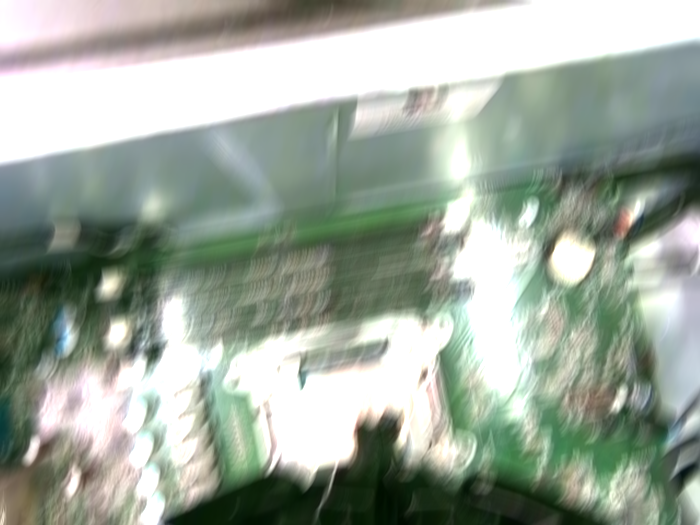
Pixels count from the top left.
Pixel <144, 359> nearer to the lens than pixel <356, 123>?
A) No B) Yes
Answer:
A)
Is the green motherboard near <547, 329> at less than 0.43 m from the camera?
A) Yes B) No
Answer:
A)
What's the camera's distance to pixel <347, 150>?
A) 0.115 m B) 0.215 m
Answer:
A)
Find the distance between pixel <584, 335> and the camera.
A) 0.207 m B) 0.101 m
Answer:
A)
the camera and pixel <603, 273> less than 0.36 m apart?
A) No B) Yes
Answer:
B)
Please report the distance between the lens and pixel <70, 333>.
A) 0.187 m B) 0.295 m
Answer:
A)
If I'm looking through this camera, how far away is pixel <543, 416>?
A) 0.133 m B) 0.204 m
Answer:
B)
